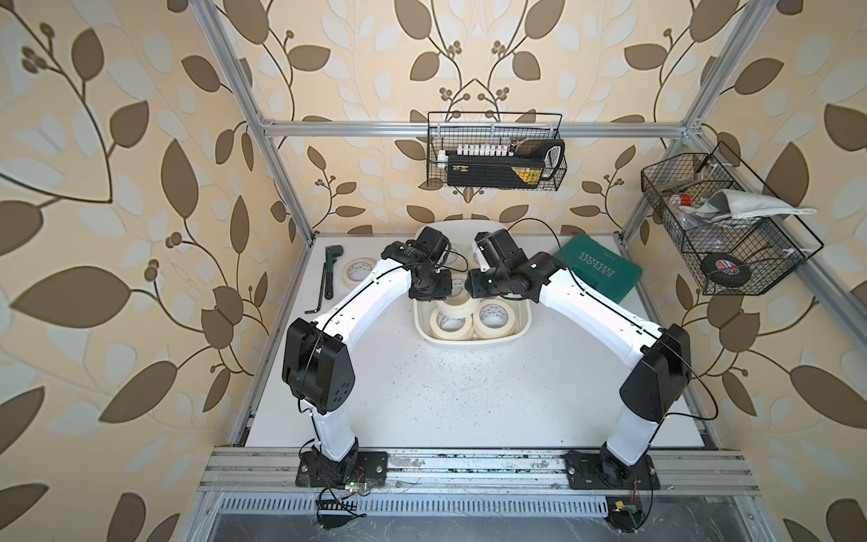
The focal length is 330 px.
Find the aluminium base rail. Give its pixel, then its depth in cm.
(244, 467), 76.9 cm
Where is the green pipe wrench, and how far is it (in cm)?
(333, 251), 116.8 cm
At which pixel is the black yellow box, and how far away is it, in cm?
(528, 165), 85.5 cm
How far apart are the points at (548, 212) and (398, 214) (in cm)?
54.0
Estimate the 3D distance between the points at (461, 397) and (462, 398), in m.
0.003
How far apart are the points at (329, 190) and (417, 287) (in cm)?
61.2
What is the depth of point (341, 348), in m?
0.455
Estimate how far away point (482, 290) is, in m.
0.742
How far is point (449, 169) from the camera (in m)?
0.856
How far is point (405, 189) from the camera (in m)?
1.109
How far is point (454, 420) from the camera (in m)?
0.830
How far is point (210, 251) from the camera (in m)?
0.769
